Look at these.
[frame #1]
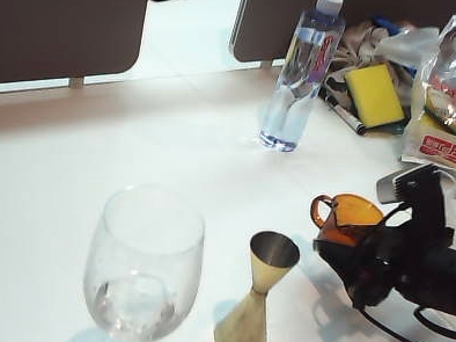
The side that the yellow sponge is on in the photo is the right.
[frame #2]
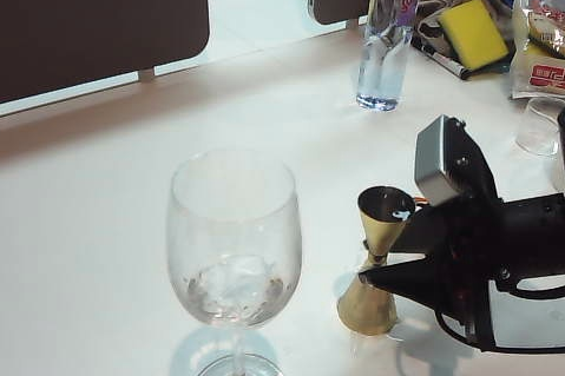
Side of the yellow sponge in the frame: right.
